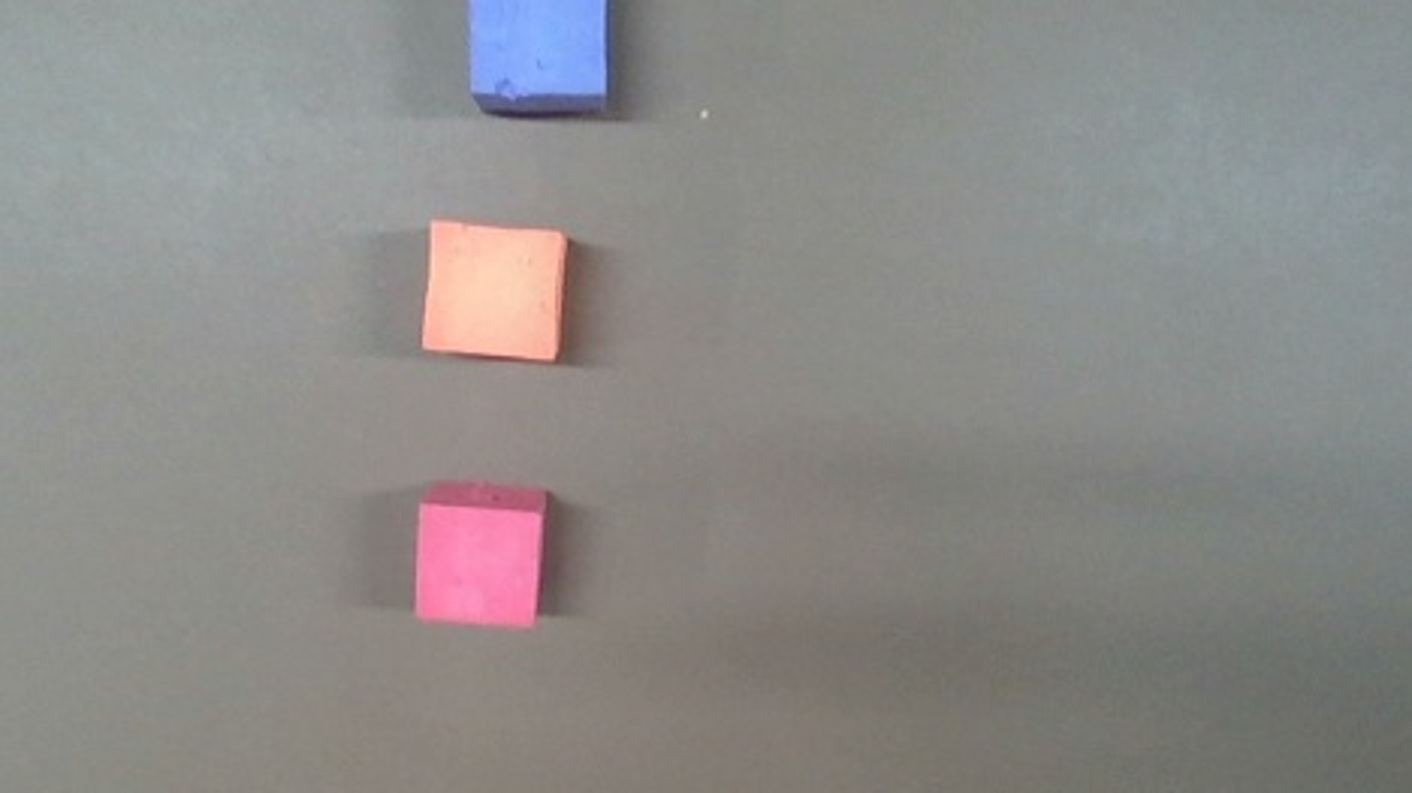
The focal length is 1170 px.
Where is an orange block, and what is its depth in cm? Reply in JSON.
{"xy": [496, 287], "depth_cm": 54.7}
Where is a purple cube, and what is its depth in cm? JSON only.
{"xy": [538, 34], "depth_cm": 52.0}
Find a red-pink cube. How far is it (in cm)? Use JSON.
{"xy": [481, 556], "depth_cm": 57.6}
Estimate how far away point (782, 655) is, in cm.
64.5
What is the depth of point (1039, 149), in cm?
58.2
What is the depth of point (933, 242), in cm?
59.3
